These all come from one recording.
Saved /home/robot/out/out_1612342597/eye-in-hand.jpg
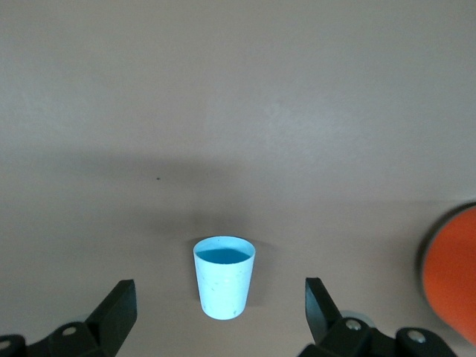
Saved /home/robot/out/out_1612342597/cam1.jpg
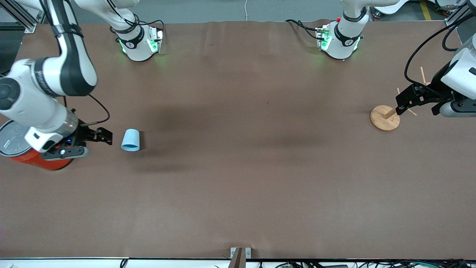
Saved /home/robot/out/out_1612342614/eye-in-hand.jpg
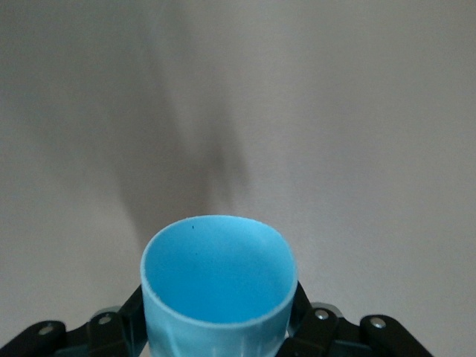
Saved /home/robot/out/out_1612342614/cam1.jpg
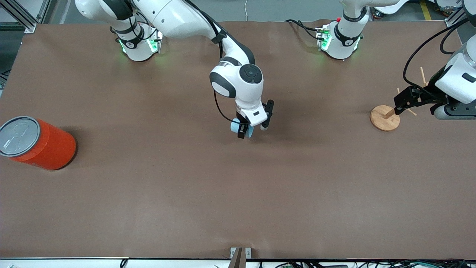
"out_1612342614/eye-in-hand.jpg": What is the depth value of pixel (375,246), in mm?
247 mm
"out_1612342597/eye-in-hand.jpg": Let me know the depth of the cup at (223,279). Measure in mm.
321 mm
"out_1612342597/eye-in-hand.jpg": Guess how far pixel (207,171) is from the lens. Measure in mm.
370 mm
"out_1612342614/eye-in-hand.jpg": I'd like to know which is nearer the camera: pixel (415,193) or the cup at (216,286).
The cup at (216,286)
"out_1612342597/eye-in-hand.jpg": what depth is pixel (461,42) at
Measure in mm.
350 mm
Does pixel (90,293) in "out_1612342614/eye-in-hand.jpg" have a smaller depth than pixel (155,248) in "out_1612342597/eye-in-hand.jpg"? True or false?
True
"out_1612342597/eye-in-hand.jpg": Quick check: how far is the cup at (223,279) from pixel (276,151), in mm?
167 mm
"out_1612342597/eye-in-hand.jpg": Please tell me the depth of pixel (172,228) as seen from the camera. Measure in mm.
379 mm
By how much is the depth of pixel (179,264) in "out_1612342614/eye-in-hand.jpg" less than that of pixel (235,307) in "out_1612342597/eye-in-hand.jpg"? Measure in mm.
184 mm
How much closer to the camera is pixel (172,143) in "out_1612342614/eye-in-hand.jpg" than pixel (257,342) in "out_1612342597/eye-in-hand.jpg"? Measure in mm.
180 mm
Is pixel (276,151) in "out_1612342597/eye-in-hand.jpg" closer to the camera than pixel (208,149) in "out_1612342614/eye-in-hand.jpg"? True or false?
False
